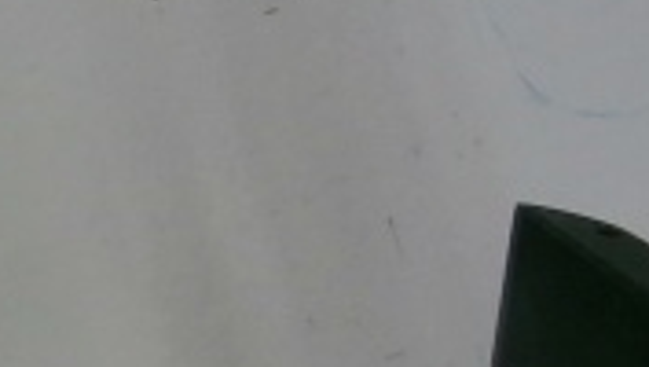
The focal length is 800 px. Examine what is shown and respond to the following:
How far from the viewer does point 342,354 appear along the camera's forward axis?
0.892ft

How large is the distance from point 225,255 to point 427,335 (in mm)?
73

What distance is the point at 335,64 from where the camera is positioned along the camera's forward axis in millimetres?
288

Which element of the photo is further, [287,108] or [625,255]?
[287,108]

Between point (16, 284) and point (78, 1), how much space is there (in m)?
0.101

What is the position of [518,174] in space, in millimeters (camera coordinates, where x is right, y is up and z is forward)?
(65, 3, 298)

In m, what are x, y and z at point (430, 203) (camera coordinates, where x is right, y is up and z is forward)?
(0.035, -0.007, 0.288)

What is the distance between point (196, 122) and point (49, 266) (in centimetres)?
7.0

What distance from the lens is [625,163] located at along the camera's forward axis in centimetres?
30.8

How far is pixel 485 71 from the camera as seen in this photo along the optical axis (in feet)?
0.989

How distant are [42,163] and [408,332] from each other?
0.136m

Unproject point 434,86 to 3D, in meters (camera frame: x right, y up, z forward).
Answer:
(0.037, 0.034, 0.296)

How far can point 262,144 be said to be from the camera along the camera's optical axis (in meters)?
0.277

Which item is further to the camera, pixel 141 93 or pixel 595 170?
pixel 595 170

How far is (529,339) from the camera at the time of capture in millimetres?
105

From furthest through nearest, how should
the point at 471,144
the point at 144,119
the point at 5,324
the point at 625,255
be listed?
the point at 471,144
the point at 144,119
the point at 5,324
the point at 625,255

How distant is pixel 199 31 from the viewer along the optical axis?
27.8cm

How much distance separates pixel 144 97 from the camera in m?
0.270

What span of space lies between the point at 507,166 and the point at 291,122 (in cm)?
7.7

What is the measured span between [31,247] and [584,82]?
0.203 metres

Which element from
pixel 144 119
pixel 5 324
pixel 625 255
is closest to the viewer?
pixel 625 255

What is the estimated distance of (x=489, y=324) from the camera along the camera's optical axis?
0.938 feet

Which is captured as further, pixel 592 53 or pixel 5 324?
pixel 592 53
